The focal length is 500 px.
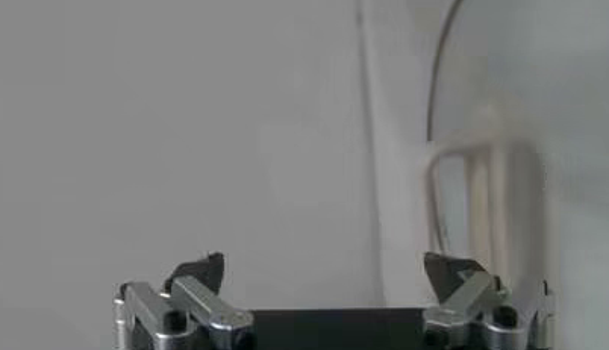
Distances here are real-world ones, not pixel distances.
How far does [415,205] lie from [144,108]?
1.044ft

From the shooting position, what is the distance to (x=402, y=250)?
54.3 cm

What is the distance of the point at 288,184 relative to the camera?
603 millimetres

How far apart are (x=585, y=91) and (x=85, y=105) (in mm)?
499

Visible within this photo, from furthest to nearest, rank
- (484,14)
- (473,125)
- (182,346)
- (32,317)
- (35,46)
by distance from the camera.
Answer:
(32,317)
(35,46)
(473,125)
(484,14)
(182,346)

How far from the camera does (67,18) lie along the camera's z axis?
533mm

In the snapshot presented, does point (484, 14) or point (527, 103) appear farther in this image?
point (484, 14)

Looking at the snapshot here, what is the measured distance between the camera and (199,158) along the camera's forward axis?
22.89 inches

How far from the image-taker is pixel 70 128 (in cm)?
55.4

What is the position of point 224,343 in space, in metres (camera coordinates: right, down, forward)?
(-0.025, 0.052, 0.159)

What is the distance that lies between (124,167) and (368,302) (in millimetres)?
343

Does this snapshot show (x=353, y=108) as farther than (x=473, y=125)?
Yes

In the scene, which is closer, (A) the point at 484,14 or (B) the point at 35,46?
(A) the point at 484,14

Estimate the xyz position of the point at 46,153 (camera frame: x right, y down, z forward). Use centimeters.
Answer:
(-29.2, -2.4, 55.6)

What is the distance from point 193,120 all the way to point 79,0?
0.179 metres

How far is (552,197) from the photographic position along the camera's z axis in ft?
0.871

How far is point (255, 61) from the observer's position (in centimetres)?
57.1

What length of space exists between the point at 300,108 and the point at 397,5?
0.183 metres

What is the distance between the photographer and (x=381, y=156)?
57.1cm

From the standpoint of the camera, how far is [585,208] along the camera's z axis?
0.792 feet

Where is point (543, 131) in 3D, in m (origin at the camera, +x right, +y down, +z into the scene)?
(0.126, -0.023, 0.263)

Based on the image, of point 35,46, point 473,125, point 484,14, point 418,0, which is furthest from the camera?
point 35,46

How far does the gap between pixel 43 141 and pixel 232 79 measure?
22.4 centimetres
